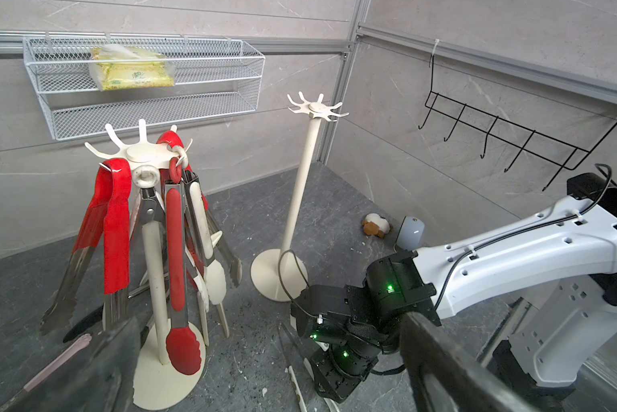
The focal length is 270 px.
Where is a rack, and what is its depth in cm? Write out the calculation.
Position in the image: (207, 59)
Edge pixels: (34, 89), (264, 60)
Size in the image = sqrt((264 - 34)^2 + (89 - 60)^2) = 232 px
True size ≈ 43.2 cm
Distance = focal length * true size / size in the image = 270 * 43.2 / 232 = 50.3 cm
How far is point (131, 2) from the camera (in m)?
0.53
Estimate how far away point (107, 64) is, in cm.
46.5
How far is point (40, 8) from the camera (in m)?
0.47
